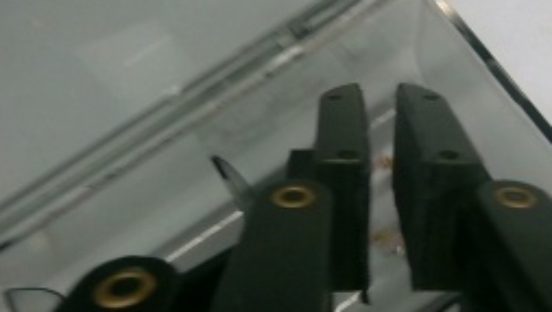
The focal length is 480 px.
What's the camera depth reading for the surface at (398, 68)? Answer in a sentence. Along the camera's viewing axis, the surface at (398, 68) is 5.6 in out.
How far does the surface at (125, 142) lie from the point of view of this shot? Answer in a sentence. The surface at (125, 142) appears at a camera distance of 6.2 in.
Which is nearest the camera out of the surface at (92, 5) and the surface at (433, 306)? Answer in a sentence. Checking the surface at (92, 5) against the surface at (433, 306), the one with less depth is the surface at (433, 306).
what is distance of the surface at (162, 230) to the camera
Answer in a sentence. The surface at (162, 230) has a depth from the camera of 5.8 in.
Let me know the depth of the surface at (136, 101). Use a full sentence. The camera's distance to the surface at (136, 101) comes out to 6.3 in.
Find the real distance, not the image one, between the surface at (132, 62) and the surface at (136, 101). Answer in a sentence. The distance separating the surface at (132, 62) and the surface at (136, 101) is roughly 0.6 in.
